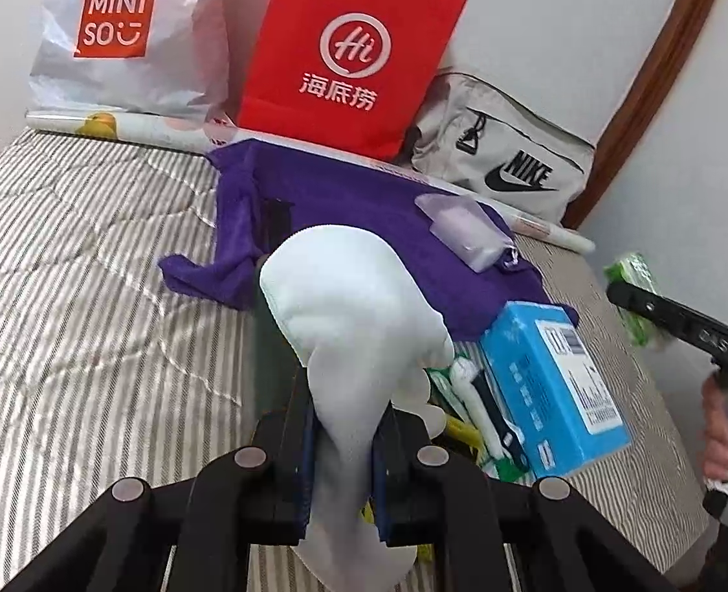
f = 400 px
(1) Which is closest to the camera between the spot at pixel (381, 394) and the spot at pixel (239, 113)?
[A] the spot at pixel (381, 394)
[B] the spot at pixel (239, 113)
Solution: [A] the spot at pixel (381, 394)
(2) What's the camera's distance to the spot at pixel (164, 11)?
[A] 279 mm
[B] 466 mm
Solution: [A] 279 mm
(3) How far apart, point to point, are the spot at pixel (239, 113) and the spot at pixel (164, 11)?
[A] 183 mm
[B] 88 mm
[C] 797 mm
[D] 382 mm
Solution: [A] 183 mm
